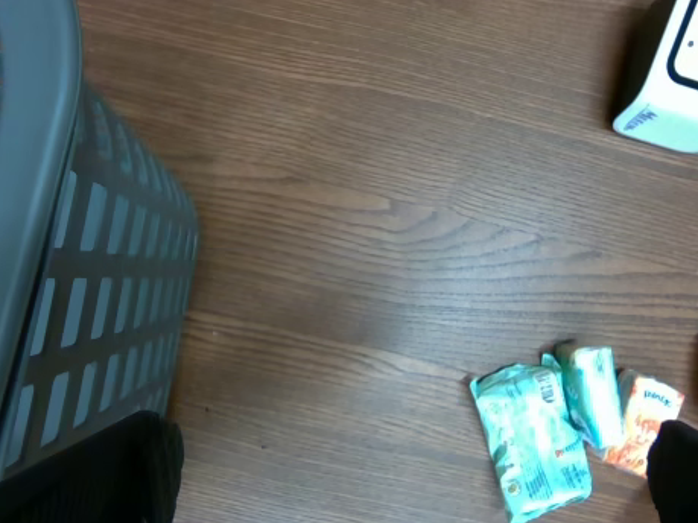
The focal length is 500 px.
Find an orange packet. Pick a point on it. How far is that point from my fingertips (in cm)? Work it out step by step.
Where the fingertips would meet: at (405, 442), depth ≈ 9.5 cm
Orange packet: at (653, 400), depth ≈ 39.5 cm
Ahead = object depth - fingertip depth = 39.5 - 9.5 = 30.0 cm
Right of the fingertips ≈ 19.6 cm
Down from the fingertips ≈ 7.3 cm
Distance = sqrt(ahead^2 + right^2 + down^2) = sqrt(30.0^2 + 19.6^2 + 7.3^2) = 36.6 cm
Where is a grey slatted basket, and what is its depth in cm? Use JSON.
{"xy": [108, 286], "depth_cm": 20.9}
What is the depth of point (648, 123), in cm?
40.1
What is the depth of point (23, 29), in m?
0.12
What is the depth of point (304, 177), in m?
0.40
